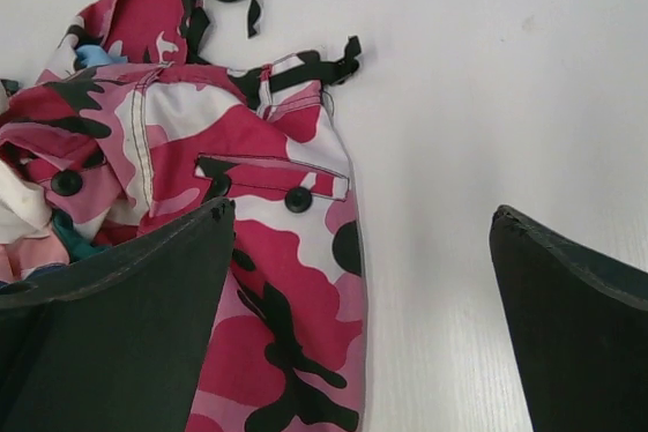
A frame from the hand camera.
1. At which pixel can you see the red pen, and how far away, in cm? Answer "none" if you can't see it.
none
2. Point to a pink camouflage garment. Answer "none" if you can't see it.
(x=262, y=172)
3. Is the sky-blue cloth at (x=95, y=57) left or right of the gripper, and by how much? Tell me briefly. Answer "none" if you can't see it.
Just about 24.5 cm left.
